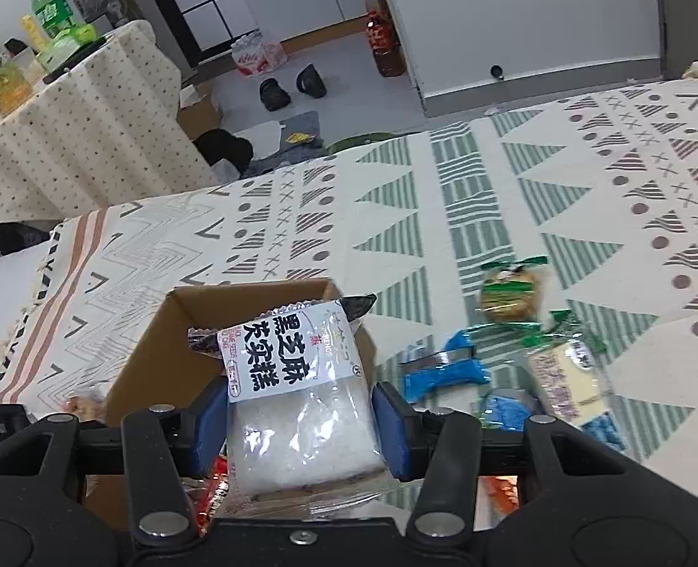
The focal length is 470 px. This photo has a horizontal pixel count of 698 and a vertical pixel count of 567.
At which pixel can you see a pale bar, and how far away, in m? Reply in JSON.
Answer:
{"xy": [567, 376], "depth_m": 0.263}

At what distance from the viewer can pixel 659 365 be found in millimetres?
284

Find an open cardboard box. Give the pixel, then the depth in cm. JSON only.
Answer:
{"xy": [163, 338], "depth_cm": 35.3}

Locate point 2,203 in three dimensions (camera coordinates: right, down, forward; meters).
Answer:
(-0.683, -0.159, 0.738)

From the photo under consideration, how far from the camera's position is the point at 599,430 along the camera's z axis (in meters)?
0.240

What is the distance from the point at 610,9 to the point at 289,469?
5.525ft

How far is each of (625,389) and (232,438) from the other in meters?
0.281

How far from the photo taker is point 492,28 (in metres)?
1.302

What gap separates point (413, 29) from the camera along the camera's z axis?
1.333 metres

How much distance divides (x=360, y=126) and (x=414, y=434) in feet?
5.404

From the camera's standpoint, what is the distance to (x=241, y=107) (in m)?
2.135

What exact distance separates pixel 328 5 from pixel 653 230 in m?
2.494

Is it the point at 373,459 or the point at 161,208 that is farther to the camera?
the point at 161,208

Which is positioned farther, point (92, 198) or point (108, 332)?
point (92, 198)

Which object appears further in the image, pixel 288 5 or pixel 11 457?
pixel 288 5

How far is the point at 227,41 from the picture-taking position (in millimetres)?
2935

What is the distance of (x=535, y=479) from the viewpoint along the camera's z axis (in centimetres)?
7.3

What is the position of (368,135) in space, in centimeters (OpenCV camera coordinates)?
(7.2, -51.1, 156.9)

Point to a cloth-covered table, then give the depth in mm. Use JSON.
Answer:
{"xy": [69, 125], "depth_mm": 726}

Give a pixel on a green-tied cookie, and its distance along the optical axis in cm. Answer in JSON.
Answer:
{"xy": [509, 294], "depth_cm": 35.6}

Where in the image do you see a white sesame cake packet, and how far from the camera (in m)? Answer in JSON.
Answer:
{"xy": [300, 401], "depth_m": 0.126}

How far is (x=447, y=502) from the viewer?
6.4 cm
